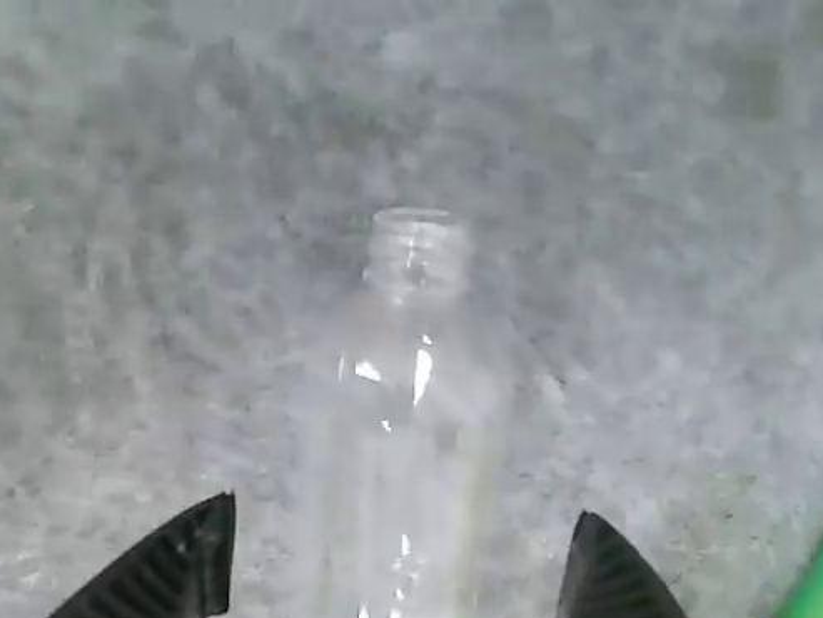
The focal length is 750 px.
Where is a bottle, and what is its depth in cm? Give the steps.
Pixel: (403, 443)
Endpoints: (308, 469), (492, 493)
Size in pixels = √((492 − 308)² + (493 − 469)²) = 186 px
Physical size ≈ 4.6 cm
Depth = focal length × physical size ÷ size in pixels = 750 × 4.6 ÷ 186 = 18.5 cm
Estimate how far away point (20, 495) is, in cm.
17.8
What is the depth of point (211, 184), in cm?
15.4
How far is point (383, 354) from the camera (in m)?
0.171
